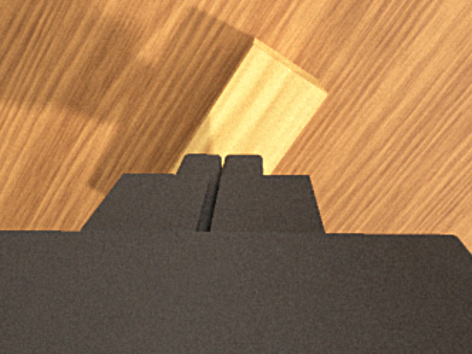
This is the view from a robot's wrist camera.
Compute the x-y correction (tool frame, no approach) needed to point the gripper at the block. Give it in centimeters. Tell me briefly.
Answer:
Translate 1.0 cm right and 2.0 cm up.
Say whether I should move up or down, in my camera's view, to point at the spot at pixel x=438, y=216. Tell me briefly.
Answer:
In the picture, down.
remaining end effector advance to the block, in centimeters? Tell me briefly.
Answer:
I'd say 1.8 cm.
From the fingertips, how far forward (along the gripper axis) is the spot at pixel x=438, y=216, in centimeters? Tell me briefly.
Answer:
Estimated 4.1 cm.
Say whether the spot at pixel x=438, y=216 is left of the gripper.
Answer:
Nope
